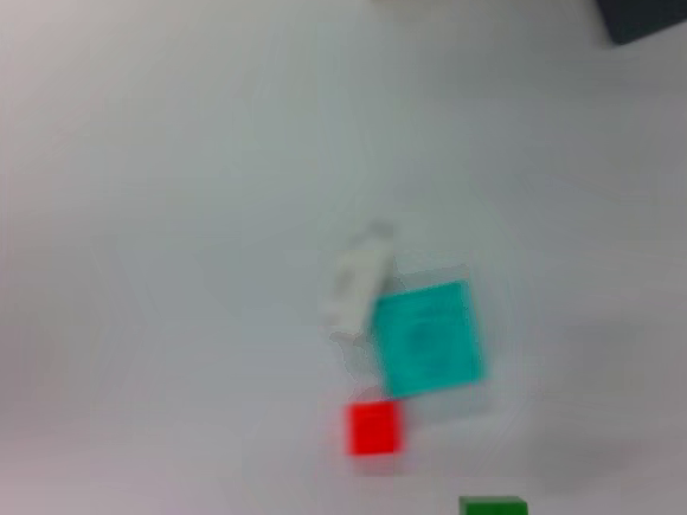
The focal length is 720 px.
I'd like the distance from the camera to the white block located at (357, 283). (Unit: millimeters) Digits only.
233

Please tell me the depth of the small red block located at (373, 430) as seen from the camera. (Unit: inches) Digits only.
9.0

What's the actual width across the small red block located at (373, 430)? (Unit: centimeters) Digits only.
1.8

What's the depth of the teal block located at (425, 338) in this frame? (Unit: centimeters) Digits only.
23.2

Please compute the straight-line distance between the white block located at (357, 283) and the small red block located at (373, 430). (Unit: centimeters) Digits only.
4.7

